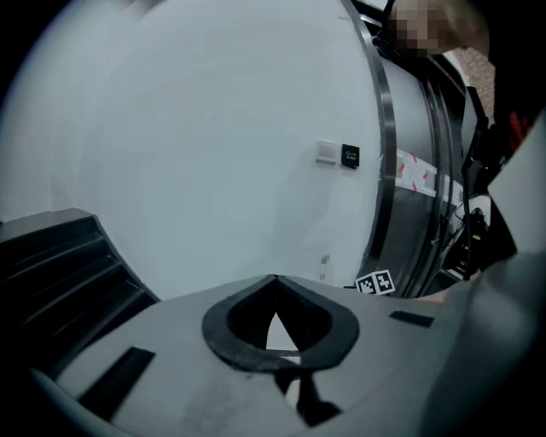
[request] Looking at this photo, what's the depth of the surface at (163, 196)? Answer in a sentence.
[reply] From where the picture was taken, the surface at (163, 196) is about 0.486 m away.
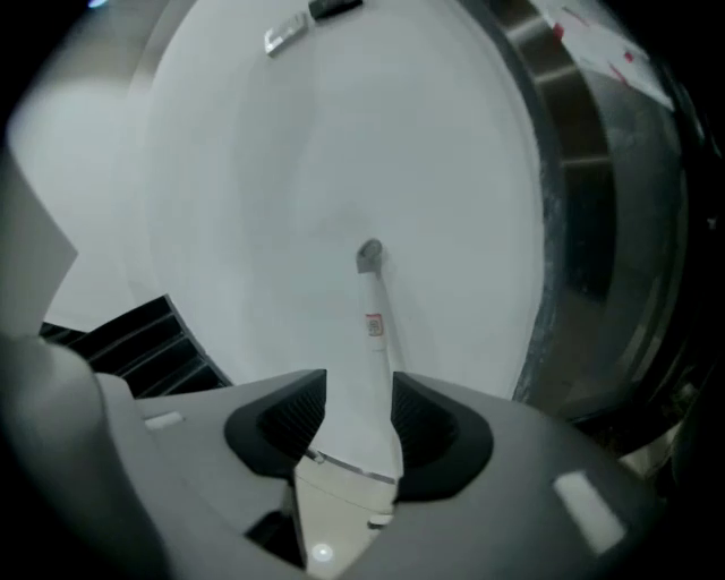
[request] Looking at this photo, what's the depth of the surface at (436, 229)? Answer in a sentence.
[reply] From where the picture was taken, the surface at (436, 229) is about 0.172 m away.
